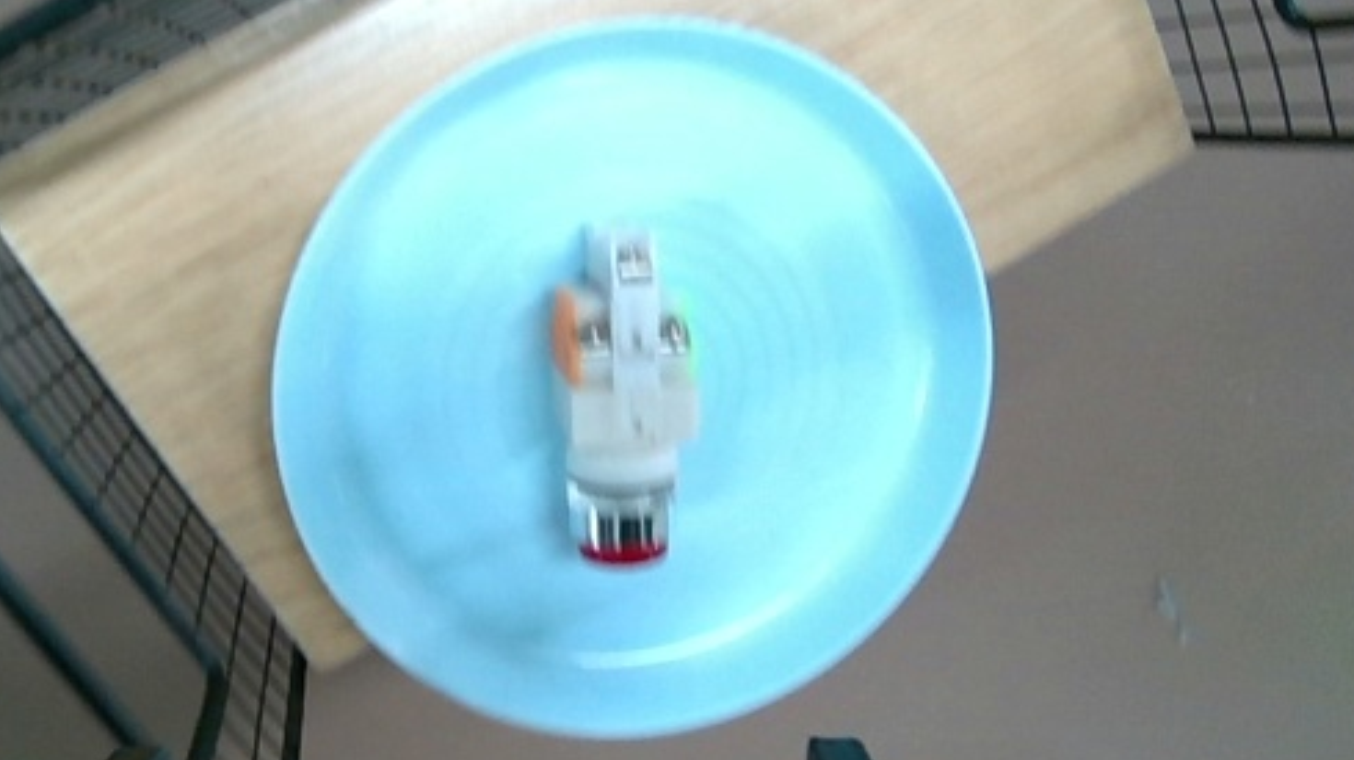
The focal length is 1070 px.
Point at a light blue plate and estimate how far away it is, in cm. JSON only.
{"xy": [811, 233], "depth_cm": 28.8}
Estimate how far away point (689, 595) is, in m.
0.307
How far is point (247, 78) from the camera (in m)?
0.257
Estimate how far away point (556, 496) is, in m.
0.294
